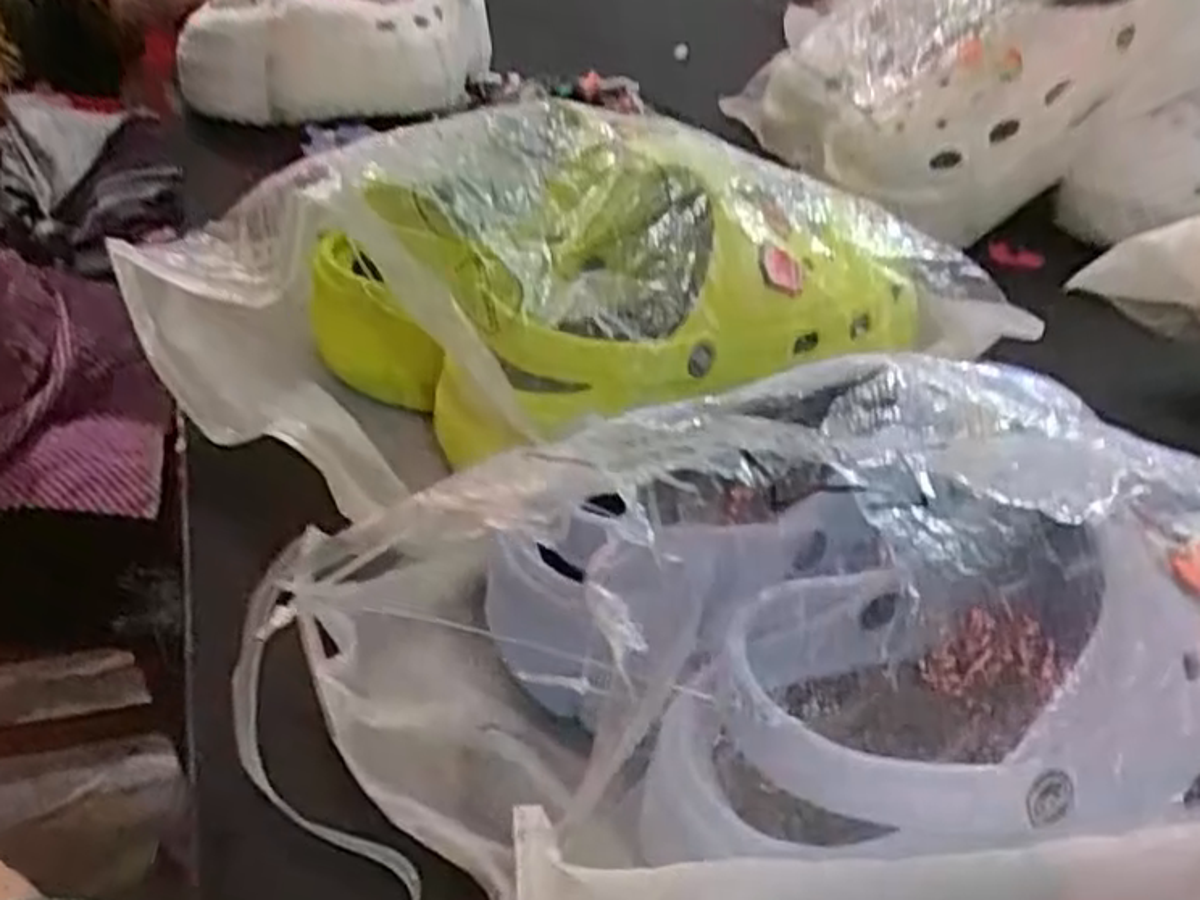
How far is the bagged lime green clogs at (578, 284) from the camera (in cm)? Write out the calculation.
Endpoints: (114, 245), (1042, 330)
Real span ≈ 43.4 cm
Apparent span = √((1042 - 114)² + (330 - 245)²) = 932 px
Focal length ≈ 1090 px
Depth = focal length × real span / apparent span = 1090 × 43.4 / 932 = 50.8 cm
